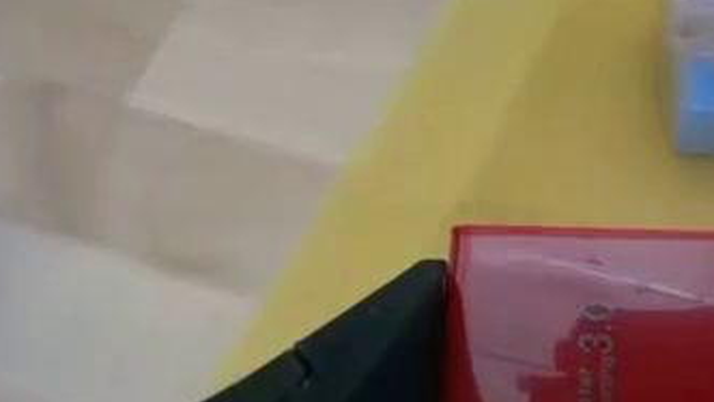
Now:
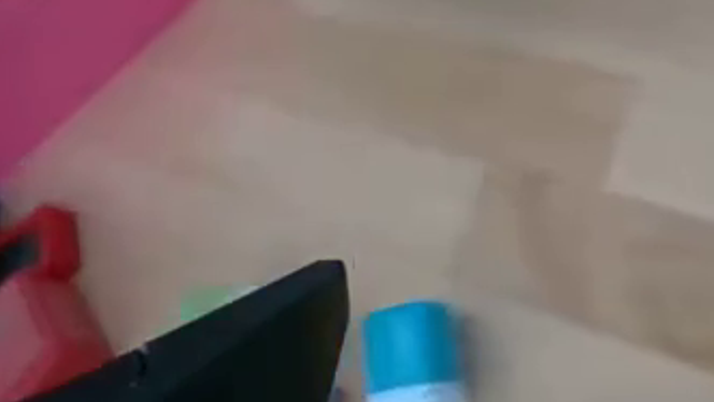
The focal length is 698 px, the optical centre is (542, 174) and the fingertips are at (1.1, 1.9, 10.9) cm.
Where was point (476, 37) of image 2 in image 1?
out of view
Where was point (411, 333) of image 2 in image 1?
out of view
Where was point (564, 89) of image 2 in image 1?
[104, 5]
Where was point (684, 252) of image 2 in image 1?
[192, 165]
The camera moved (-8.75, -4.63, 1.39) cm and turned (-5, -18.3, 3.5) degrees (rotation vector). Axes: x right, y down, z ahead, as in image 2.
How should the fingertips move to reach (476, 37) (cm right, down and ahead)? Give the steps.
Match in image 1: out of view, so can't triangulate
Estimated depth ≈ 29.7 cm
Right of the camera = (x − centre x) × depth ÷ focal length = (476 − 542) × 29.7 ÷ 698 = -2.8 cm
Down from the camera = (y − centre y) × depth ÷ focal length = (37 − 174) × 29.7 ÷ 698 = -5.8 cm
Offset = (right, down, depth) − fingertips = (-2.8, -5.8, 29.7) − (1.1, 1.9, 10.9) = (-3.9, -7.7, 18.8) cm
Between the fingers? no
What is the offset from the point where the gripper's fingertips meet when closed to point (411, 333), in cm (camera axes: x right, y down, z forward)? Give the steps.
Match in image 1: out of view, so can't triangulate
Estimated depth ≈ 23.2 cm
Right of the camera = (x − centre x) × depth ÷ focal length = (411 − 542) × 23.2 ÷ 698 = -4.4 cm
Down from the camera = (y − centre y) × depth ÷ focal length = (333 − 174) × 23.2 ÷ 698 = 5.3 cm
Offset = (right, down, depth) − fingertips = (-4.4, 5.3, 23.2) − (1.1, 1.9, 10.9) = (-5.5, 3.4, 12.3) cm
Between the fingers? no
